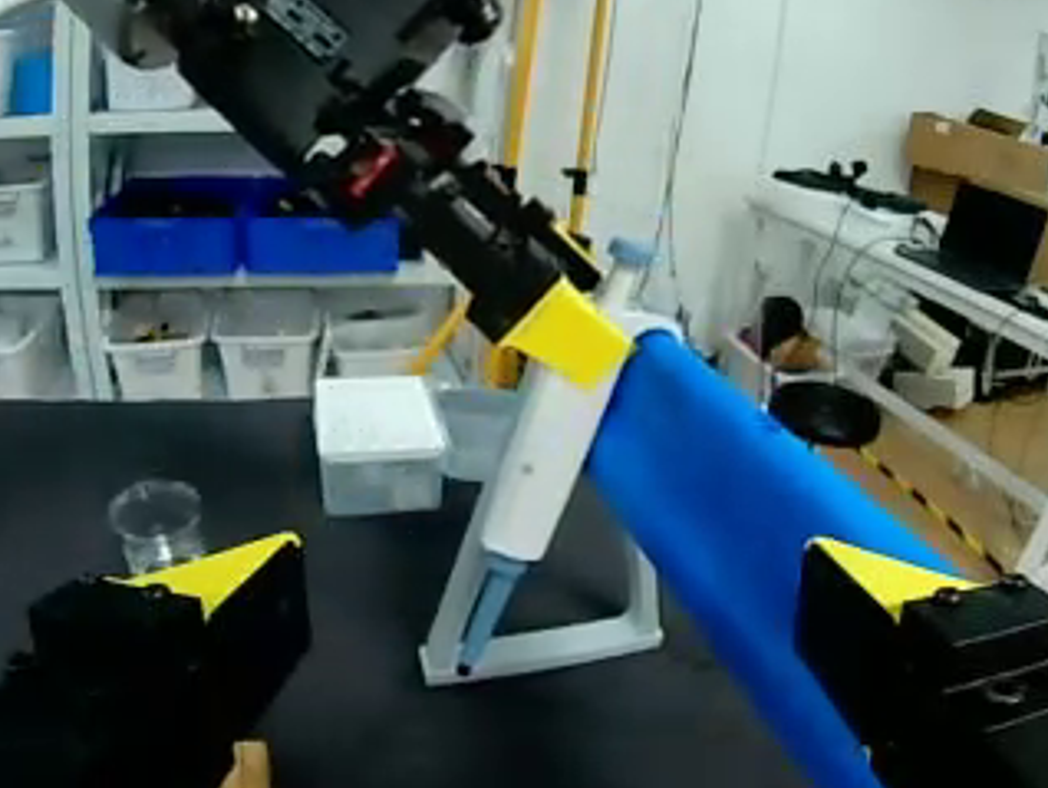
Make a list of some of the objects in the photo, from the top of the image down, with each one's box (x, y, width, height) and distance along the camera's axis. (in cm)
- white storage bin: [105, 56, 93, 56]; 147.6 cm
- blue storage bin: [89, 175, 168, 102]; 154.1 cm
- blue storage bin: [244, 178, 155, 99]; 169.3 cm
- black laptop: [903, 181, 145, 116]; 176.0 cm
- white storage bin: [211, 290, 109, 112]; 185.1 cm
- white storage bin: [105, 297, 103, 105]; 170.7 cm
- white storage bin: [326, 310, 112, 69]; 208.5 cm
- white storage bin: [313, 376, 135, 142]; 54.4 cm
- white storage bin: [438, 386, 79, 95]; 68.2 cm

